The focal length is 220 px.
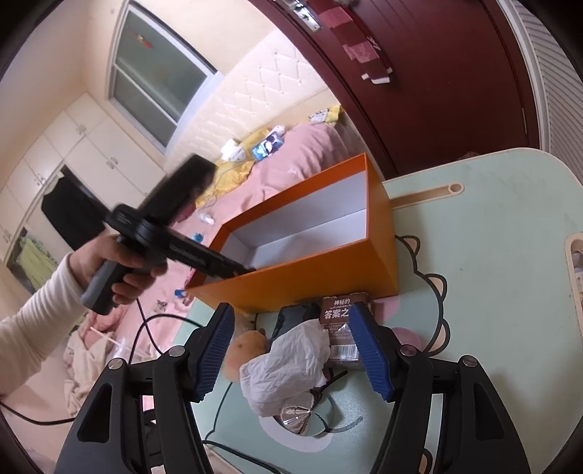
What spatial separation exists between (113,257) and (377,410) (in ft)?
0.799

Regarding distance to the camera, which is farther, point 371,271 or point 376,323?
point 371,271

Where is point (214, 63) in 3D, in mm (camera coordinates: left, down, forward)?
(379, -894, 775)

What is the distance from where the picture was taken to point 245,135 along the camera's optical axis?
1139 mm

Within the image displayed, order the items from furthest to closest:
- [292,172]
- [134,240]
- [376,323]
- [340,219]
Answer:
[292,172] → [340,219] → [134,240] → [376,323]

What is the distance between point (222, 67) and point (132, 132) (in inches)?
52.73

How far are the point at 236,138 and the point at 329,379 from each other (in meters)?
1.317

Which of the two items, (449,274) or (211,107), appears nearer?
(449,274)

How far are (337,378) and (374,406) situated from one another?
3.9 cm

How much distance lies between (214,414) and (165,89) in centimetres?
166.9

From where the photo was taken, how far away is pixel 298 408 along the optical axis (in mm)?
124

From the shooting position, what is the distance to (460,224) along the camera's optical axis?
0.522 feet

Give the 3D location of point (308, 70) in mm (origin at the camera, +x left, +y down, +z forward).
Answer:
(-67, -695, 682)

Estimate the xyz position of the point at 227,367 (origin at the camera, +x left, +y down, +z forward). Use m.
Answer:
(0.061, 0.113, 0.183)

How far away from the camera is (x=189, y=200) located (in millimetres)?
204

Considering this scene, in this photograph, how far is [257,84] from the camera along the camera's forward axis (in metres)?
0.817

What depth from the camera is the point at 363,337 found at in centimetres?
9.0

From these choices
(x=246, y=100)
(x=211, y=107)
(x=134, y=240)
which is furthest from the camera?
(x=211, y=107)

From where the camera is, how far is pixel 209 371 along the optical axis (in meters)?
0.076

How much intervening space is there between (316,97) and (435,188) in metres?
0.806

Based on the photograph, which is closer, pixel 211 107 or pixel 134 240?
pixel 134 240

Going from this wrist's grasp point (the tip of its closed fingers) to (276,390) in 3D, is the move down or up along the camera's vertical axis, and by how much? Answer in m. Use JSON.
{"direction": "down", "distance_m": 0.059}

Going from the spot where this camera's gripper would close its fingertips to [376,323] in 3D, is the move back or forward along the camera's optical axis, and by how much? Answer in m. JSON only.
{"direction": "back", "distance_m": 0.039}

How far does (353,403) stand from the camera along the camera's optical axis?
0.125 metres

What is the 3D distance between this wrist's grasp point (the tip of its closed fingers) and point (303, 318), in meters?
0.050

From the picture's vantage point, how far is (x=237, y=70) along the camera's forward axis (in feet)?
2.547

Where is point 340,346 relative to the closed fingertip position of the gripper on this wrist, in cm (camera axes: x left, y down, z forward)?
(-3.3, 3.3, 1.4)
